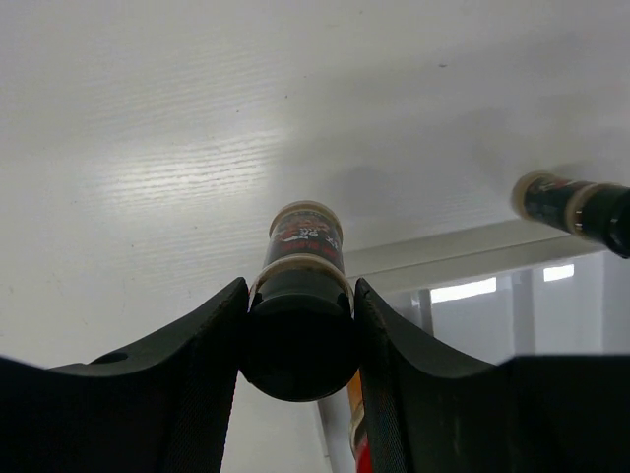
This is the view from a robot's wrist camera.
how far away is the slim dark bottle at (300,355) from the camera in this shot
Use millimetres. Reply in plain English.

Somewhere near 119 mm.

Grasp planning: width of the slim dark bottle at (300,355) in millimetres? Reply in plain English.

The slim dark bottle at (300,355): about 34 mm.

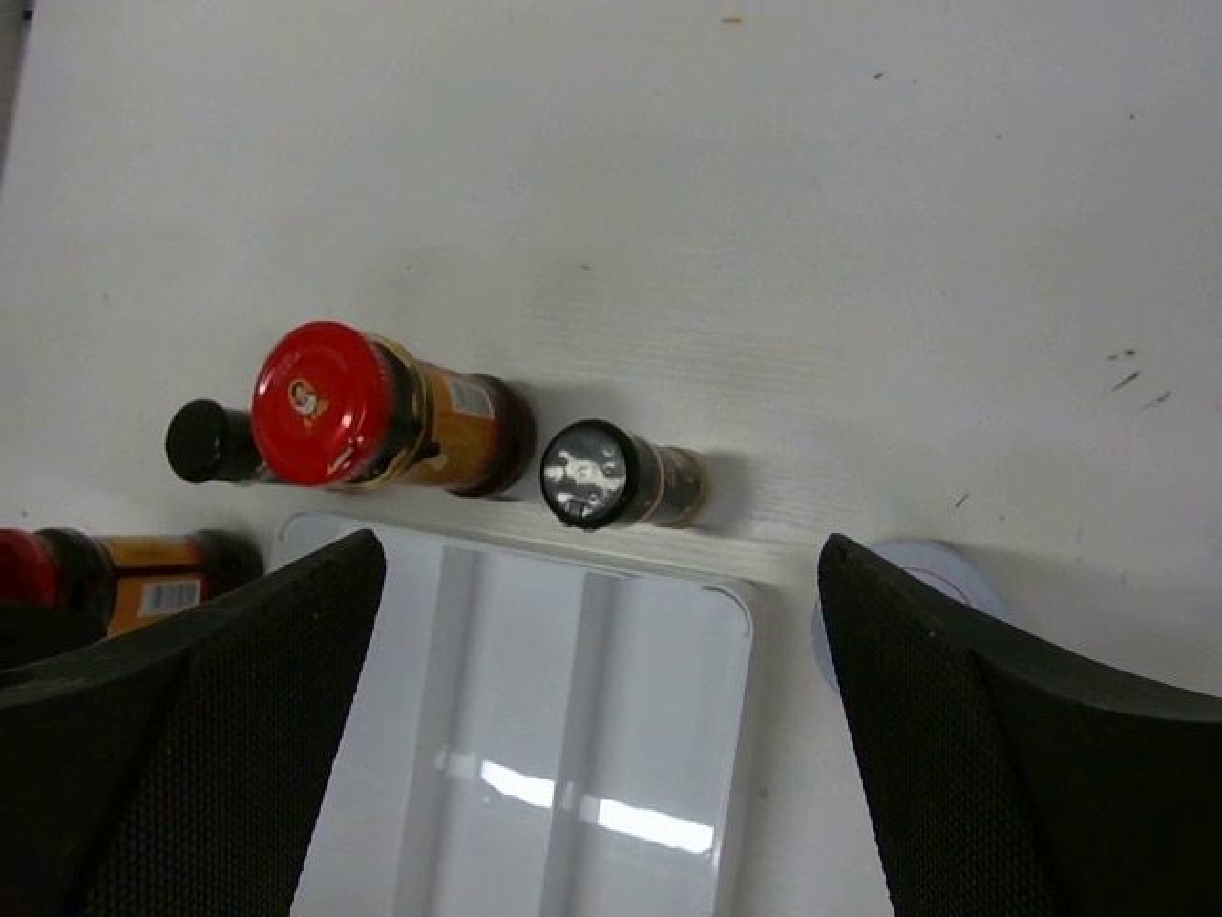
how far away is the red-capped jar at (350,411) from the camera in this shot
Use millimetres. Reply in plain English.

Somewhere near 283 mm.

Grasp planning: width of the red-capped jar at (350,411) in millimetres? Reply in plain English.

The red-capped jar at (350,411): about 57 mm.

